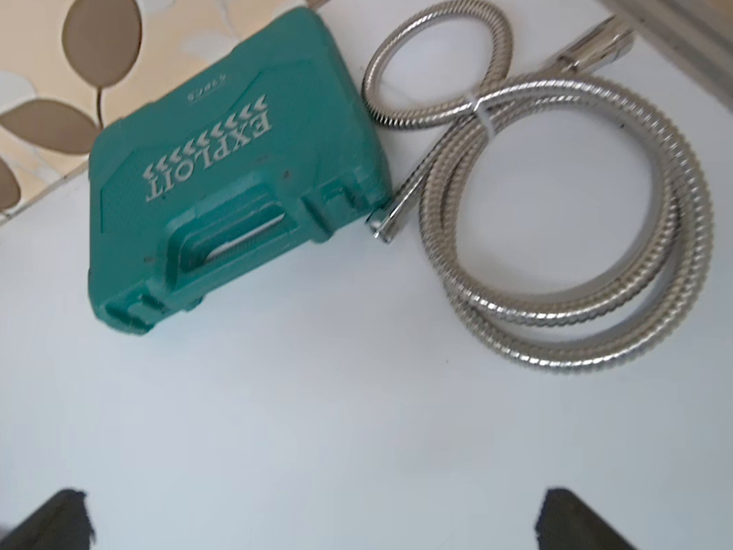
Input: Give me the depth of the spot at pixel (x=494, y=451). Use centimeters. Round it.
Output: Close to 26 cm.
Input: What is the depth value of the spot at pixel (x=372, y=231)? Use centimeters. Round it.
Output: Its depth is about 33 cm.
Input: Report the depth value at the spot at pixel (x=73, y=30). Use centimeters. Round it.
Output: About 40 cm.
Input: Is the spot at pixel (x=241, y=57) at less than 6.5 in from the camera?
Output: No.
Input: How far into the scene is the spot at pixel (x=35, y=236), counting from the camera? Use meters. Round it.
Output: Maybe 0.46 m.
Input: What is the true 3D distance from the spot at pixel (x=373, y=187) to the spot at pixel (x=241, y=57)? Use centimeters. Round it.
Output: 18 cm
